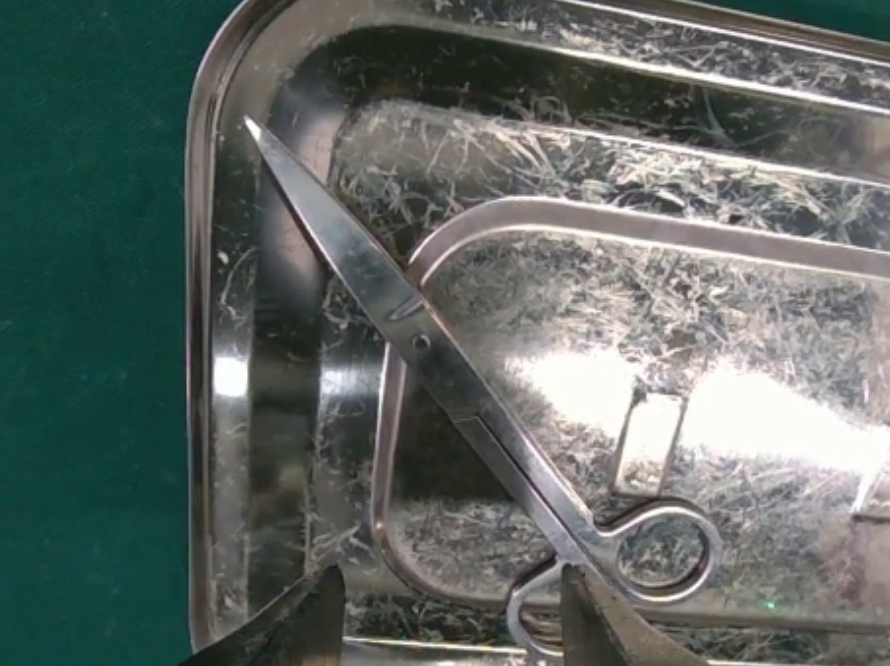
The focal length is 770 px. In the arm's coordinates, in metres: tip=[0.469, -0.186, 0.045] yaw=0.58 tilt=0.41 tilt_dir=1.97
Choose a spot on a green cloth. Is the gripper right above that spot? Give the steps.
Green cloth: at (22, 97)
Spot straight below the gripper: (449, 513)
Gap right in the image ≈ -0.071 m
Gap up in the image ≈ 0.083 m
Image right, in the arm's axes = (cos(yaw), sin(yaw)) = (cos(0.58), sin(0.58)) = (0.836, 0.548)
Image up, in the arm's axes = (-sin(yaw), cos(yaw)) = (-0.548, 0.836)
Move = gap right * image right + gap up * image up = -0.071 * (0.836, 0.548) + 0.083 * (-0.548, 0.836) = (-0.105, 0.030) m
Goal = tip + move = (0.469, -0.186) + (-0.105, 0.030) = (0.364, -0.156) m
Distance to move = sqrt((-0.105)^2 + 0.030^2) = 0.109 m
Lined up (within 0.02 m)? 0.109 >= 0.02, so no
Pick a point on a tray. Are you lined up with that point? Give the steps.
Tray: at (773, 270)
Spot straight below the gripper: (449, 513)
Gap right in the image ≈ 0.065 m
Gap up in the image ≈ 0.053 m
Image right, in the arm's axes = (cos(yaw), sin(yaw)) = (cos(0.58), sin(0.58)) = (0.836, 0.548)
Image up, in the arm's axes = (-sin(yaw), cos(yaw)) = (-0.548, 0.836)
Move = gap right * image right + gap up * image up = 0.065 * (0.836, 0.548) + 0.053 * (-0.548, 0.836) = (0.025, 0.080) m
Goal = tip + move = (0.469, -0.186) + (0.025, 0.080) = (0.494, -0.106) m
Distance to move = sqrt(0.025^2 + 0.080^2) = 0.084 m
Lined up (within 0.02 m)? 0.084 >= 0.02, so no
